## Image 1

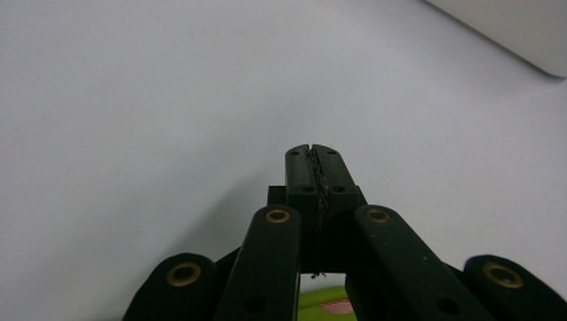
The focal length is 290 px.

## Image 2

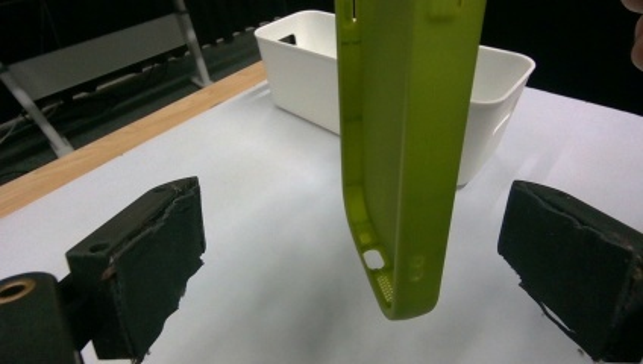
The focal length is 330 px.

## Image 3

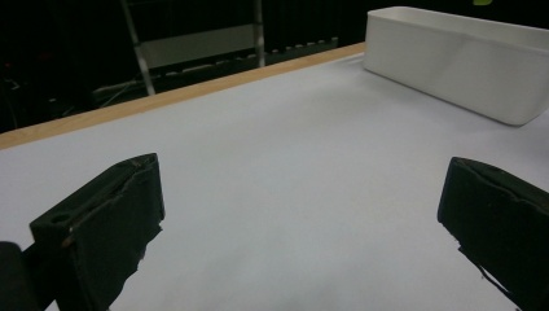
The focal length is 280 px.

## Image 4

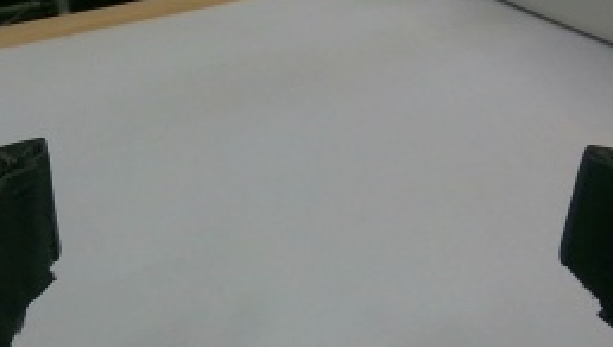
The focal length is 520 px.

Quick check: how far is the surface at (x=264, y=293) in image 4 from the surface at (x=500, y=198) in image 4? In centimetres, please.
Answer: 13.6 centimetres.
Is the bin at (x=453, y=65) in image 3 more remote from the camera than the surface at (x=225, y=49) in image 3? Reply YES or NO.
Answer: NO.
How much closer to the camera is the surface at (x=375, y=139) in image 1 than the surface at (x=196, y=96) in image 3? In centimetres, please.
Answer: 31.0 centimetres.
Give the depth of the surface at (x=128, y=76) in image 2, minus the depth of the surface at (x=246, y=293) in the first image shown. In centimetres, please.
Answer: 187.1 centimetres.
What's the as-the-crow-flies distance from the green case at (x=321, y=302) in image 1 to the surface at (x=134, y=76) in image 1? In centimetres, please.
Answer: 16.8 centimetres.
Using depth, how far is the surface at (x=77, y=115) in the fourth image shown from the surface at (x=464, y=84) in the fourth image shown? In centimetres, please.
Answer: 26.1 centimetres.
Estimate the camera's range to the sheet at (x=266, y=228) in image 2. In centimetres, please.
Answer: 28.8 centimetres.
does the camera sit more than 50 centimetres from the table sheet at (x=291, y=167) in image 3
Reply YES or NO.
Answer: NO.
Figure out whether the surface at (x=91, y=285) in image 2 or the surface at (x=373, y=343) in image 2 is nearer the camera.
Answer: The surface at (x=91, y=285) in image 2.
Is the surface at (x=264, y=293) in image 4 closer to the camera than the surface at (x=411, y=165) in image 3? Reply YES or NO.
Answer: YES.
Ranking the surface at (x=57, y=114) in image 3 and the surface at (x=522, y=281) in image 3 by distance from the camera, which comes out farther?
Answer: The surface at (x=57, y=114) in image 3.
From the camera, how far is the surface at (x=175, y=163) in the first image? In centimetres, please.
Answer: 15.9 centimetres.
